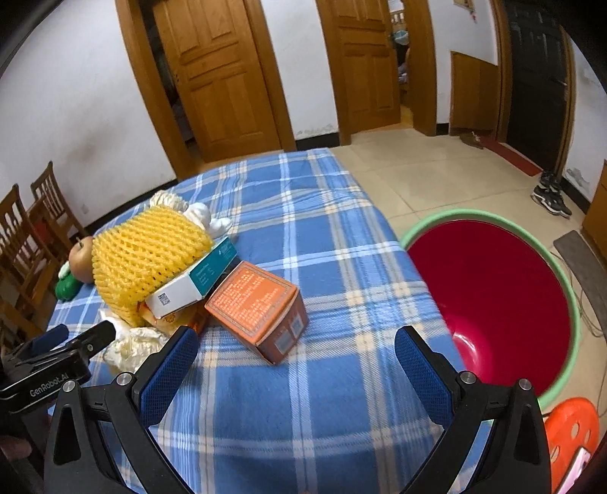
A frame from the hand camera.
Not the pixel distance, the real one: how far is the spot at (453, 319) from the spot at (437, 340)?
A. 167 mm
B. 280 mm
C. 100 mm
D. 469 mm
B. 280 mm

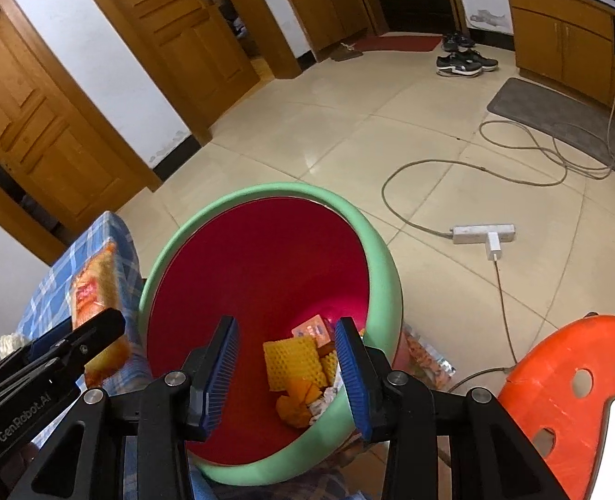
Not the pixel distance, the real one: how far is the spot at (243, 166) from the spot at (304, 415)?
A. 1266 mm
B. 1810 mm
A. 1266 mm

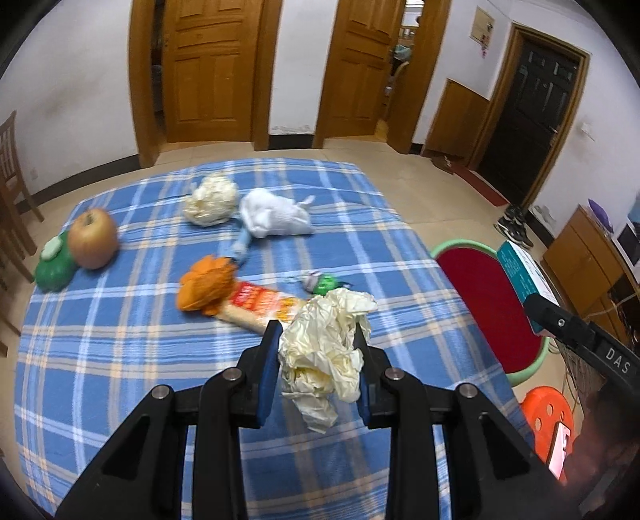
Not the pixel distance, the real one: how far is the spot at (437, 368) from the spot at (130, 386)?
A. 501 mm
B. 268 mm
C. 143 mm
B. 268 mm

